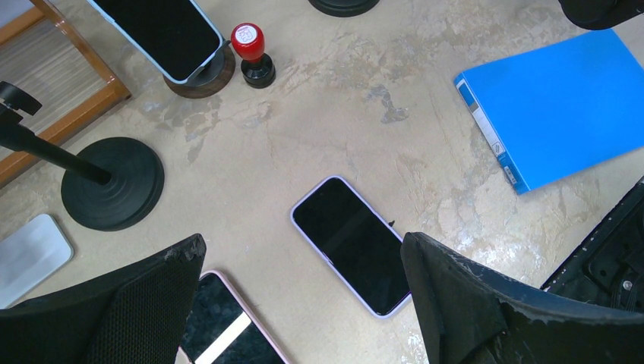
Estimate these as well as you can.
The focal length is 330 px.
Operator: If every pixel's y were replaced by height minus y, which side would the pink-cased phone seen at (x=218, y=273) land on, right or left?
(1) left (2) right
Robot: 1
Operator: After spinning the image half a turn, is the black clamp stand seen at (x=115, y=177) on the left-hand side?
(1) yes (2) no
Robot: 2
